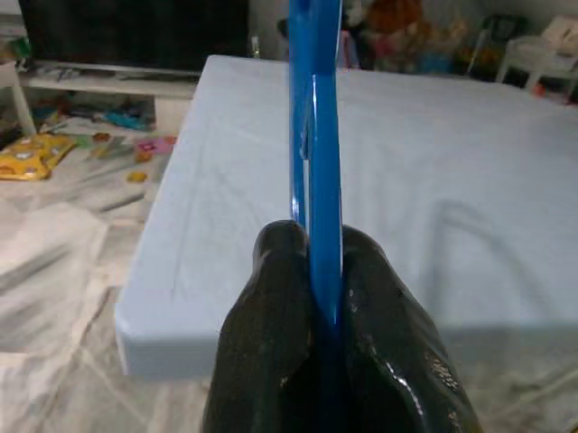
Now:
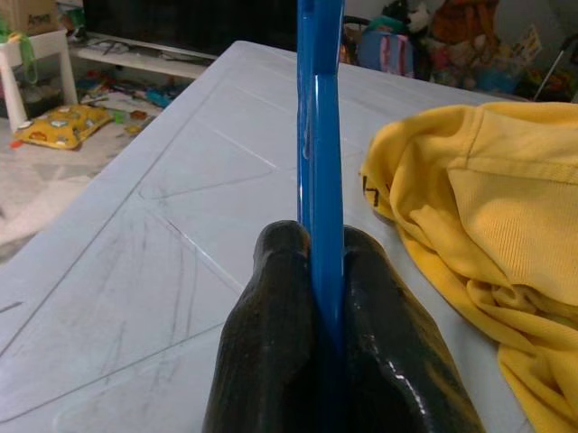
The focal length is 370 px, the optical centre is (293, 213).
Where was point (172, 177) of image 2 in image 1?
[219, 165]
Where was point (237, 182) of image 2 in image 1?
[266, 163]
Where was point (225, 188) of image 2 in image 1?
[260, 168]
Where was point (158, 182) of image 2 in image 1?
[212, 169]
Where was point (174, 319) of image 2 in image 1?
hidden
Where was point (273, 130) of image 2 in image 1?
[274, 124]
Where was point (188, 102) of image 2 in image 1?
[199, 111]
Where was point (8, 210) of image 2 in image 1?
out of view
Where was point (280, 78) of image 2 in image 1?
[260, 84]
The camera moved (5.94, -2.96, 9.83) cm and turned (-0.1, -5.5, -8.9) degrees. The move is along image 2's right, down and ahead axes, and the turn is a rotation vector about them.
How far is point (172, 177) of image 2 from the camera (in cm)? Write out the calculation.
Same point in image 1: (219, 165)
Lens distortion: small
With the camera's turn undone = (219, 165) rotated by (0.1, 5.5, 8.9) degrees = (263, 157)
Disparity in x = 263 - 172 = 91 px
Pixels from centre = 263 - 293 = -30 px
Depth = (focal length × move right - pixels from centre × move ahead) / disparity = (370 × 5.94 - (-30) × 9.83) / 91 = (2197.8 - (-294.9)) / 91 = 2492.7 / 91 = 27.4 cm
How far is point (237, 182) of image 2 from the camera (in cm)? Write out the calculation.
Same point in image 1: (266, 163)
Lens distortion: small
With the camera's turn undone = (266, 163) rotated by (0.1, 5.5, 8.9) degrees = (310, 162)
Disparity in x = 310 - 237 = 73 px
Pixels from centre = 310 - 293 = 17 px
Depth = (focal length × move right - pixels from centre × move ahead) / disparity = (370 × 5.94 - 17 × 9.83) / 73 = (2197.8 - 167.11) / 73 = 2030.69 / 73 = 27.8 cm
